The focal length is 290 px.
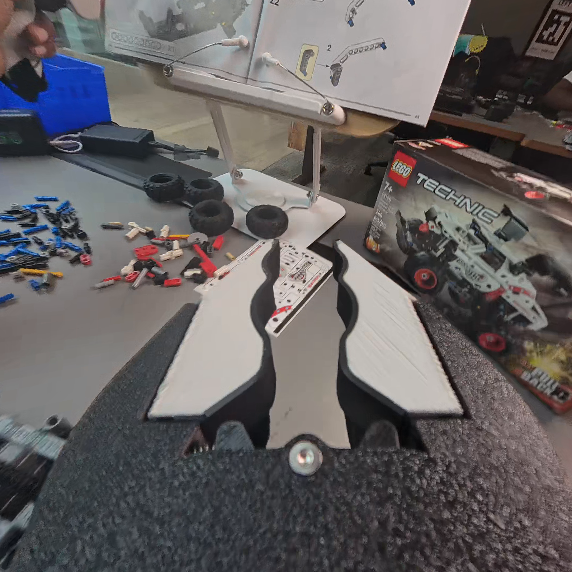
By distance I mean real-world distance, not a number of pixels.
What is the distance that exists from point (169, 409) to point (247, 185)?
1.503 ft

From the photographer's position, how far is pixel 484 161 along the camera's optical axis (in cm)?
26.3

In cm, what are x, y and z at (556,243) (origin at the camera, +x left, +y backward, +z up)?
(-20.1, -19.7, 3.3)

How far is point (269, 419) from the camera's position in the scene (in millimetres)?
224

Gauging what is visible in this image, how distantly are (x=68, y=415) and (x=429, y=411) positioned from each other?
0.819 ft

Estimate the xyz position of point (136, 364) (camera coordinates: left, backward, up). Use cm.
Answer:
(3.7, -7.8, -1.9)

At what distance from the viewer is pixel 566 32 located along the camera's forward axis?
4.932ft

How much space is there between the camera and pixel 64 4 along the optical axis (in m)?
0.266

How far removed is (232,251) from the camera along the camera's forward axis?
36.4cm

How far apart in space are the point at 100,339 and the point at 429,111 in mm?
363

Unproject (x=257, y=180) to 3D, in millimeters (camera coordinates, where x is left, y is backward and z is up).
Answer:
(46, -497, 186)

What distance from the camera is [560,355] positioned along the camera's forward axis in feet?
0.709

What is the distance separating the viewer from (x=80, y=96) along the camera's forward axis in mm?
580

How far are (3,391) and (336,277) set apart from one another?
261mm

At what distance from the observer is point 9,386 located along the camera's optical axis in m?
0.233

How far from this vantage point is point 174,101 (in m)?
3.293

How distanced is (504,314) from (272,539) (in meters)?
0.282

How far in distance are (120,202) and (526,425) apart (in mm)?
486
